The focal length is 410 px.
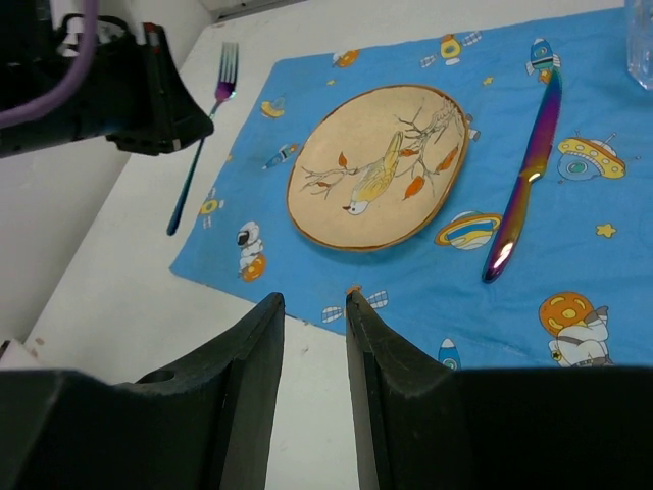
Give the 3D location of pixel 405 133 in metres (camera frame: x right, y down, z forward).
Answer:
(0.081, -0.121, 0.424)

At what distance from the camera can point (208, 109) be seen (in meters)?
0.68

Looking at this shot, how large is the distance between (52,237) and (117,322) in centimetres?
26.9

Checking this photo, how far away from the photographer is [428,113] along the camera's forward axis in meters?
0.41

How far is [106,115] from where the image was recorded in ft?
0.95

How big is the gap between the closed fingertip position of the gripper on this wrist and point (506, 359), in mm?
210

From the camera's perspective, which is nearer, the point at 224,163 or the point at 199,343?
the point at 199,343

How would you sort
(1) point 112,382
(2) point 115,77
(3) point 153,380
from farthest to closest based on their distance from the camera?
1. (1) point 112,382
2. (2) point 115,77
3. (3) point 153,380

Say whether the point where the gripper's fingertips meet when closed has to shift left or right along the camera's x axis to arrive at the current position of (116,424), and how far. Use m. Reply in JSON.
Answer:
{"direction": "left", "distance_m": 0.016}

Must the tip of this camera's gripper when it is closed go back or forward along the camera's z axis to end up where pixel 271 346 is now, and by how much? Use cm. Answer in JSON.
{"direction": "back", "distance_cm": 3.1}

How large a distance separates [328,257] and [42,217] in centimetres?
56.5

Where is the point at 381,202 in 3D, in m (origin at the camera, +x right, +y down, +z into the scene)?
(0.053, -0.045, 0.404)

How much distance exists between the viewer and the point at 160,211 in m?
0.62

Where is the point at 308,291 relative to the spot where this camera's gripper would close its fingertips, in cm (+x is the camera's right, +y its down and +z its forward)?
(-1.5, 2.5, 26.4)

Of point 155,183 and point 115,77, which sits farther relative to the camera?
point 155,183

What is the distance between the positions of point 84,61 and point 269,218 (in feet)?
0.88

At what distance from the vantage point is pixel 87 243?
0.70 metres

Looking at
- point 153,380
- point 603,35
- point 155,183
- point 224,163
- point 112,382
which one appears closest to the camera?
point 153,380

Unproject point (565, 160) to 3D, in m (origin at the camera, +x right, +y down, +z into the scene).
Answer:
(0.197, -0.072, 0.332)

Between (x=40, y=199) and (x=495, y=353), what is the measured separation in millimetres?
742

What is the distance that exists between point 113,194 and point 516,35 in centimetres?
67.5

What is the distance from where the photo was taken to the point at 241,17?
0.76 metres

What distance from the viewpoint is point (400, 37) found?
1.652 ft

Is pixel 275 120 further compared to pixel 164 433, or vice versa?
pixel 275 120

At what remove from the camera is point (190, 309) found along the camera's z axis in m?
0.49

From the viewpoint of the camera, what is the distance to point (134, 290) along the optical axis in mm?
573

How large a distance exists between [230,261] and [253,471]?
0.41 metres
